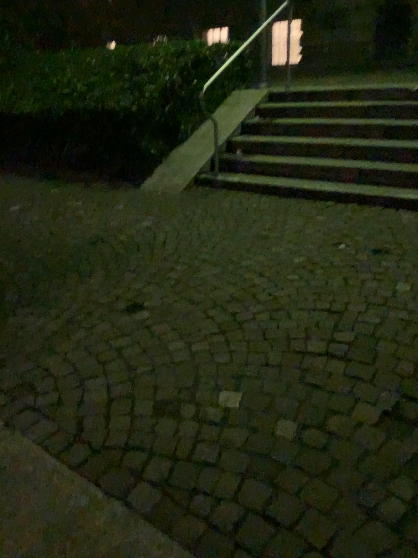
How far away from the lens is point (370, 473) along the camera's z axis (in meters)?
1.48

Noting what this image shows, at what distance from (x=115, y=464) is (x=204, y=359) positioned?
677mm

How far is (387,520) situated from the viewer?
1344 millimetres

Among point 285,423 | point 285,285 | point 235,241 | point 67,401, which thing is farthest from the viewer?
point 235,241

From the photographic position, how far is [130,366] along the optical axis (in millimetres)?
2088

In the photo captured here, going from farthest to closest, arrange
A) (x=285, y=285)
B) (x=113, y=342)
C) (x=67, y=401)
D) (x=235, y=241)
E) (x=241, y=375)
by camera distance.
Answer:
(x=235, y=241), (x=285, y=285), (x=113, y=342), (x=241, y=375), (x=67, y=401)

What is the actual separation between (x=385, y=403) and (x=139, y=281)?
1663 millimetres

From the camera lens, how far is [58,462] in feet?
5.12

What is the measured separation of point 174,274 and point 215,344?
86 cm

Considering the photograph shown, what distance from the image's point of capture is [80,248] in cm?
360

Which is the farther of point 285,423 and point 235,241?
point 235,241

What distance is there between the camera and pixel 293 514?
134 cm

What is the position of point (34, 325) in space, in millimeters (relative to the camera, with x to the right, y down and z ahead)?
(-940, 281, 2500)

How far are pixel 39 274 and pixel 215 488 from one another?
2.17 metres

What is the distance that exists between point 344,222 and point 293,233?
44 centimetres

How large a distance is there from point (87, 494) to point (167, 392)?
54cm

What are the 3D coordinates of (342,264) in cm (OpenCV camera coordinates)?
(87, -6, 299)

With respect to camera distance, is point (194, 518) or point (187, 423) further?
point (187, 423)

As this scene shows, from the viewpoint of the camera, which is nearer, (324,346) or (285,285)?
(324,346)

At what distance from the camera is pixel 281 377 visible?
1.96 m

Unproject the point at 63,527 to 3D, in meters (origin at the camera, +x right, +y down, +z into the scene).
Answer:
(-0.42, 0.74, 1.34)

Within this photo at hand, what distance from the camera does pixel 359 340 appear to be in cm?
217

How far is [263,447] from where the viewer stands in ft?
5.25
